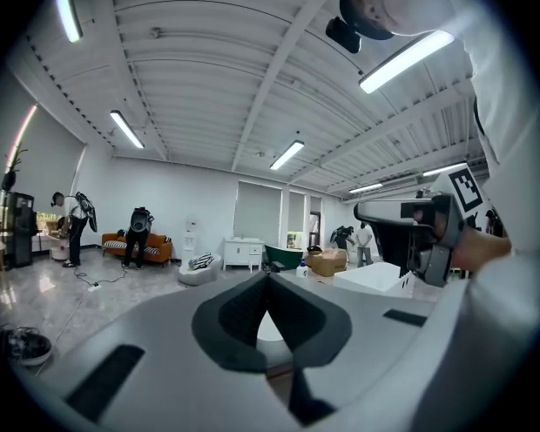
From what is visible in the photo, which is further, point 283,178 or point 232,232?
point 283,178

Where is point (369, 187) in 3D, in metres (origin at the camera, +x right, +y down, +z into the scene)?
(3.171, -0.877, 3.561)

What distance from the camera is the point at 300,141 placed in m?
1.95

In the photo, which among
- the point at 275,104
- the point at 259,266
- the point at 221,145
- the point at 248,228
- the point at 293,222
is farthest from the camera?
the point at 293,222

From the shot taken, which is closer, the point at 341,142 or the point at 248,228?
the point at 341,142

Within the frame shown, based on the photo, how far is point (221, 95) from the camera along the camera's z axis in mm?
1347

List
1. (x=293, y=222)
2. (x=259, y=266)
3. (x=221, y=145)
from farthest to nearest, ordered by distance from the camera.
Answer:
(x=293, y=222), (x=259, y=266), (x=221, y=145)

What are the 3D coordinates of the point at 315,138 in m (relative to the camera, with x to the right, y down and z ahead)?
(0.882, -1.485, 2.213)

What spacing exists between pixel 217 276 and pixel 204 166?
9.067ft

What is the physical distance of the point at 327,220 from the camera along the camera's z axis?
16.422ft

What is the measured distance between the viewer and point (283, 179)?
13.499ft

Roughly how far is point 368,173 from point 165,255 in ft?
19.22

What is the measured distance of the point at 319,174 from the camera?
383.5cm

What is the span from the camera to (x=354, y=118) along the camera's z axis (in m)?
1.57

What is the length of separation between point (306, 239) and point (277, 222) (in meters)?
1.30

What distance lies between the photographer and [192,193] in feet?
10.51

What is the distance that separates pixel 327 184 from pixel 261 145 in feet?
10.08

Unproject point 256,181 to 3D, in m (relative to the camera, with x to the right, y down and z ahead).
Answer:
(-0.423, -1.084, 4.022)

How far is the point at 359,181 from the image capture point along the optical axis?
3623 millimetres

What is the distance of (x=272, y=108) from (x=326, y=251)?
141.58 inches

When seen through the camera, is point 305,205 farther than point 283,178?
Yes

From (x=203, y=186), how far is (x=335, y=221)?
505.1cm

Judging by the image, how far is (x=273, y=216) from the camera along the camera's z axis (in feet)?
13.72
